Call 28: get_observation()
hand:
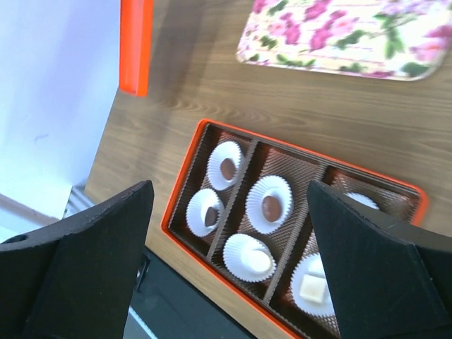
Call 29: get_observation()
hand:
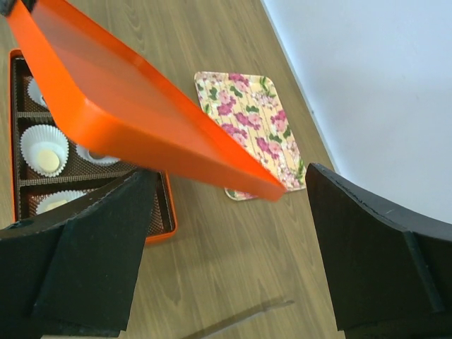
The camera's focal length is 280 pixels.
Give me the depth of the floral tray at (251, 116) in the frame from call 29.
24.8 inches
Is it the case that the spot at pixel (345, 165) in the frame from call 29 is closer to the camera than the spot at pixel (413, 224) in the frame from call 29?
no
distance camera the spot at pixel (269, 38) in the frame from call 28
18.1 inches
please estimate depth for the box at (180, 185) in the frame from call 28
18.3 inches
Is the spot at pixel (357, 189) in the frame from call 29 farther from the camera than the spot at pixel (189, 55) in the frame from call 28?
no
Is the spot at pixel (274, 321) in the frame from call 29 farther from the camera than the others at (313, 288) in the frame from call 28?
yes
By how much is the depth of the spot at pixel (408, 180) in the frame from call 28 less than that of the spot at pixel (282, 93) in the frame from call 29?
16.0 inches
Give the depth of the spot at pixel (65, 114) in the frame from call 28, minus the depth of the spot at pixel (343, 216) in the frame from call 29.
24.3 inches
